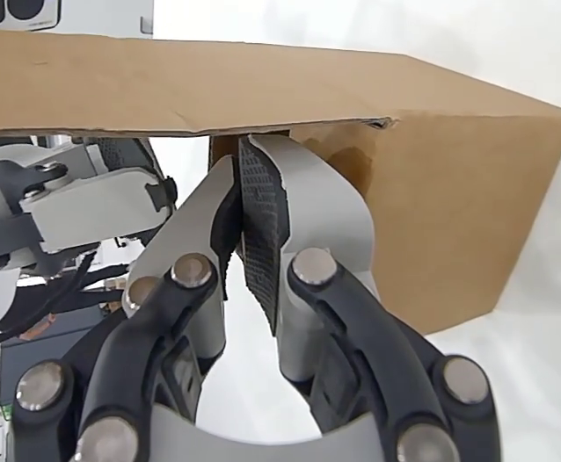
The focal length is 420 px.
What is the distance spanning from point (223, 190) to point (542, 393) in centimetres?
13.8

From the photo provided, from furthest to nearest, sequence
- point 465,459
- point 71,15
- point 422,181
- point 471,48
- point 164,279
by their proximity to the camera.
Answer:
point 71,15 → point 471,48 → point 422,181 → point 164,279 → point 465,459

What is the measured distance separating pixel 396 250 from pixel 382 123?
0.040 metres

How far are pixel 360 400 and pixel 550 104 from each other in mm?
118

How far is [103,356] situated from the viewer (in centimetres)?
7.5

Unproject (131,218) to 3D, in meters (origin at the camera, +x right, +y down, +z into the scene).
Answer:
(-0.068, -0.006, 0.188)

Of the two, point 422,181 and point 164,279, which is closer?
point 164,279

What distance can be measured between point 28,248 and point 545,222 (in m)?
0.208

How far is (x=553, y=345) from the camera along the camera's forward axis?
0.152 metres

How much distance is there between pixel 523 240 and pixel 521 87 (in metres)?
0.055

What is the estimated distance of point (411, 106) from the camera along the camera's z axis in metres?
0.108

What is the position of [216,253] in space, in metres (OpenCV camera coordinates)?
(-0.016, 0.005, 0.101)

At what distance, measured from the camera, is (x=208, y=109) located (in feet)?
0.318

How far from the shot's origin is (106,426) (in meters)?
0.064

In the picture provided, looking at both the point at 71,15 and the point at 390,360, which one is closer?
the point at 390,360

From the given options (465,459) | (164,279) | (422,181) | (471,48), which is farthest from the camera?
(471,48)

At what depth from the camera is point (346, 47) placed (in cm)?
21.8

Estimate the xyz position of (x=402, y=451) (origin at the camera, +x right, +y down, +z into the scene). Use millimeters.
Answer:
(17, 31, 63)

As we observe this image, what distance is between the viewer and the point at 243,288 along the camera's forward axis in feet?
1.270

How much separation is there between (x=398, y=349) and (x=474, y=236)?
78 mm

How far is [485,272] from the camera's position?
155mm

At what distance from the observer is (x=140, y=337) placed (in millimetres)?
77

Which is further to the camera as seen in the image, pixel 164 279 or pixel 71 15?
pixel 71 15
